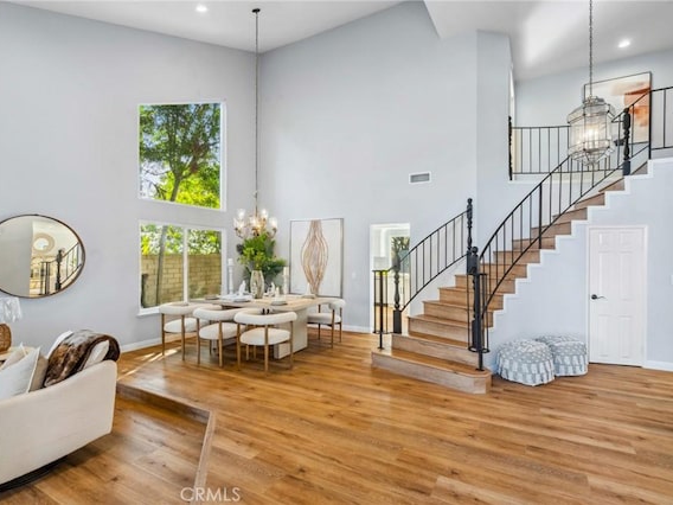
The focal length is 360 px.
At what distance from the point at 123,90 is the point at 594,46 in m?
7.82

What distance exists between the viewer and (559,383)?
4119mm

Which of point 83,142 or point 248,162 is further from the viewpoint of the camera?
point 248,162

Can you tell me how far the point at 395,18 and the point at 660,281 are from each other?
6.01 meters

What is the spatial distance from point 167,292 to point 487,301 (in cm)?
522

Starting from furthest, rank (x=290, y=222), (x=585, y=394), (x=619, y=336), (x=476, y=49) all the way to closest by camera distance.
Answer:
(x=290, y=222) > (x=476, y=49) > (x=619, y=336) > (x=585, y=394)

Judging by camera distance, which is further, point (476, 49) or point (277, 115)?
point (277, 115)

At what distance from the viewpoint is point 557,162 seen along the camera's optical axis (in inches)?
273

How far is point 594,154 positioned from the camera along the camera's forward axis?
160 inches

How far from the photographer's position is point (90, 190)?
215 inches

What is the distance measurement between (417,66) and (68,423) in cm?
680

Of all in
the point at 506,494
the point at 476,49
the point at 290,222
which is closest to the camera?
the point at 506,494

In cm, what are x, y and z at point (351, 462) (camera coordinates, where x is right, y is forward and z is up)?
(11, 262, -152)

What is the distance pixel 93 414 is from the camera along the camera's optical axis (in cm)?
299

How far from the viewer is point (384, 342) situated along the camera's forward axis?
5819 millimetres

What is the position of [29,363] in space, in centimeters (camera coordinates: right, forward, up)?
(-232, 286, -84)

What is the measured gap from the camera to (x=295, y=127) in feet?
25.6

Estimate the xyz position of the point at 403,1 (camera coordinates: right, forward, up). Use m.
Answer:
(1.22, 6.49, 4.51)

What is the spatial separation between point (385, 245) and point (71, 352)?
24.4 ft

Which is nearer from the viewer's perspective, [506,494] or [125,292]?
[506,494]

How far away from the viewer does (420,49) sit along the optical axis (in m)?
6.39

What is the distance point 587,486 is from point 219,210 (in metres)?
6.82

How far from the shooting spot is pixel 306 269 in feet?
25.1
